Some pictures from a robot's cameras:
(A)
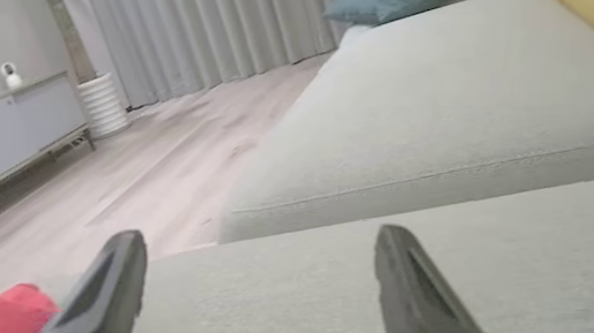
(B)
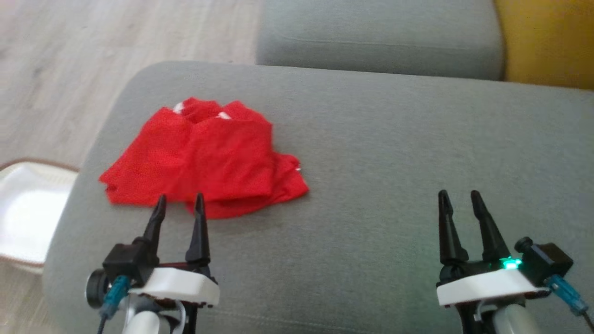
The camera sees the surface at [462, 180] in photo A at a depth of 0.62 meters.
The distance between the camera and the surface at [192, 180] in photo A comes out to 2.07 meters.
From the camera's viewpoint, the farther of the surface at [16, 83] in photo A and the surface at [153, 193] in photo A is the surface at [16, 83] in photo A.
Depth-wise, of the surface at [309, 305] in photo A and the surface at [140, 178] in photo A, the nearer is the surface at [309, 305] in photo A.
